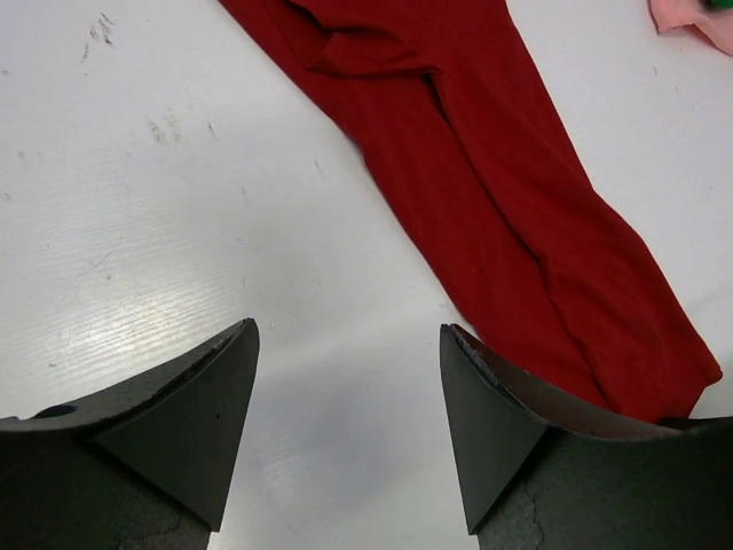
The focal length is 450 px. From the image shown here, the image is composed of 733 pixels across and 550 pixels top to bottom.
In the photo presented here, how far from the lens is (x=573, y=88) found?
1.546 ft

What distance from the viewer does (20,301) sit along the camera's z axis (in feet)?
0.93

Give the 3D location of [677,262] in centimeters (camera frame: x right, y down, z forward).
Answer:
(33.5, -1.6, 47.5)

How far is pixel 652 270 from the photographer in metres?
0.43

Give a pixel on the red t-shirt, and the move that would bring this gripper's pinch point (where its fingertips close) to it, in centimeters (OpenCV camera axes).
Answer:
[514, 196], offset (14.3, -9.2, 26.0)

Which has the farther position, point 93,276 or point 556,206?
point 556,206

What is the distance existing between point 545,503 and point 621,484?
0.061ft

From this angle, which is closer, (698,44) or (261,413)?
(261,413)

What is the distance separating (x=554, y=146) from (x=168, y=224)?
36.1cm

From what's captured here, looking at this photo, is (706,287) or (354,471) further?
(706,287)

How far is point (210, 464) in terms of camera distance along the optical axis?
10.5 centimetres

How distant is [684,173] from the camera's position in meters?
0.50

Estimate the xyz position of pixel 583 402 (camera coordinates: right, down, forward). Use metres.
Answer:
(0.041, 0.023, 0.083)

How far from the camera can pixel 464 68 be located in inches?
16.34

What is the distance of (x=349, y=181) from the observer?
1.213 feet

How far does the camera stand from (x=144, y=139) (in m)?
0.33

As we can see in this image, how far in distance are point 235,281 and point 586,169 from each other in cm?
36.6

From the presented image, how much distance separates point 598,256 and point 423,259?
0.18m
